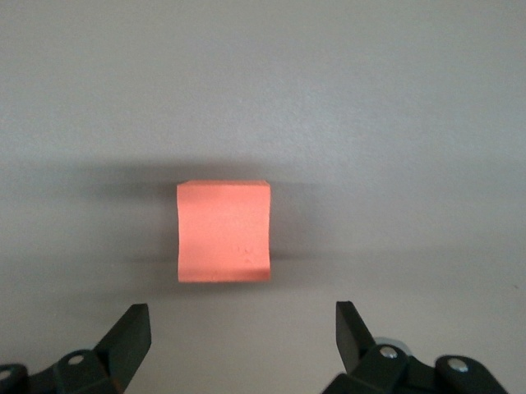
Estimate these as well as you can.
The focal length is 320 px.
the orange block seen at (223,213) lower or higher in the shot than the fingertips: Higher.
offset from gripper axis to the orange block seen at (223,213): 1.6 centimeters to the left, then 4.3 centimeters up.
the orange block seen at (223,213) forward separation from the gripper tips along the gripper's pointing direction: 5.5 centimeters.
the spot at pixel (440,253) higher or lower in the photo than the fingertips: Higher.
